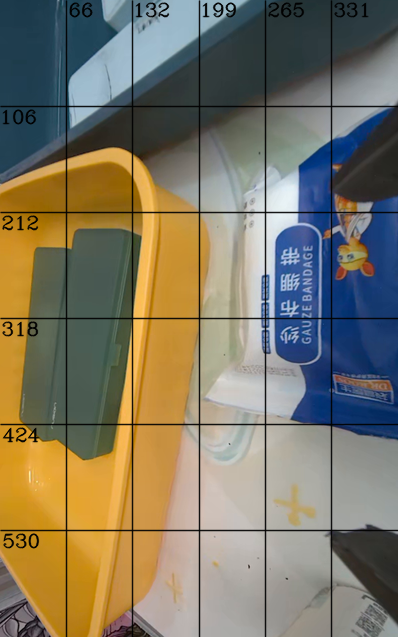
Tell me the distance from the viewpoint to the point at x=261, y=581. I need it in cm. 20cm
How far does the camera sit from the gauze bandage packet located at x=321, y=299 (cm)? 16cm
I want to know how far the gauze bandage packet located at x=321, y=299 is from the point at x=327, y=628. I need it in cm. 14cm
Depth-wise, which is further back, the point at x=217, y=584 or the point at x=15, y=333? the point at x=15, y=333
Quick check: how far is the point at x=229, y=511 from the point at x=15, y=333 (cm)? 27cm
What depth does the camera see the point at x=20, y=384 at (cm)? 35cm
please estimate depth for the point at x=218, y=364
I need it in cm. 22cm
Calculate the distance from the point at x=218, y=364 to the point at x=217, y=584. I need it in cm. 15cm
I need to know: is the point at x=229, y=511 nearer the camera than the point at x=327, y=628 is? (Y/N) N
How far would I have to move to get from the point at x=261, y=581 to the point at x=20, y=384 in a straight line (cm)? 29cm
